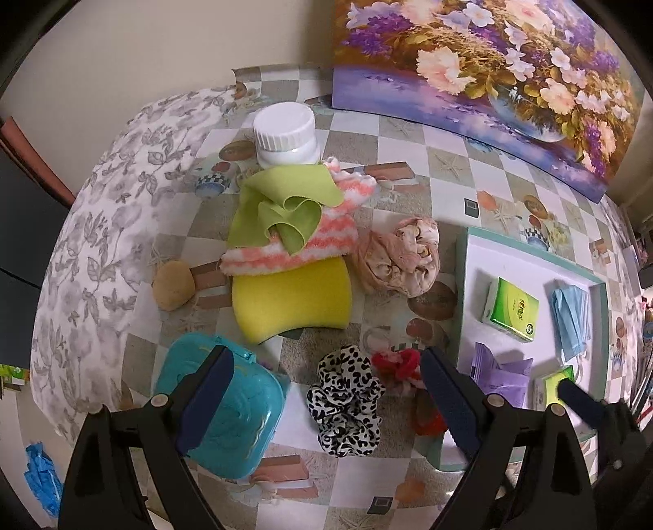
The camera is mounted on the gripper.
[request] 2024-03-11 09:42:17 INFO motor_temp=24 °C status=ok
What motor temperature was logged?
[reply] The logged motor temperature was 24 °C.
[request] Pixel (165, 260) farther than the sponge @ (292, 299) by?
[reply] ~4.6cm
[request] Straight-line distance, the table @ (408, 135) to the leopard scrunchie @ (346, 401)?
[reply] ~33.6cm
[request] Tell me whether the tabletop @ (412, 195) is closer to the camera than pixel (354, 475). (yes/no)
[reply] No
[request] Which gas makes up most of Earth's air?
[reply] Nitrogen makes up most of Earth's air.
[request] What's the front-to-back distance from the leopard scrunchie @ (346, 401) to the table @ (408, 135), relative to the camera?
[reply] ~12.0cm
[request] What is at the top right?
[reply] It is a painting of a bouquet of flowers in a vase.
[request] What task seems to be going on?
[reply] A robot seems to be sorting or picking up small household items on a table.
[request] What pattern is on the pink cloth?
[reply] The pink cloth has a white zigzag-like striped pattern.
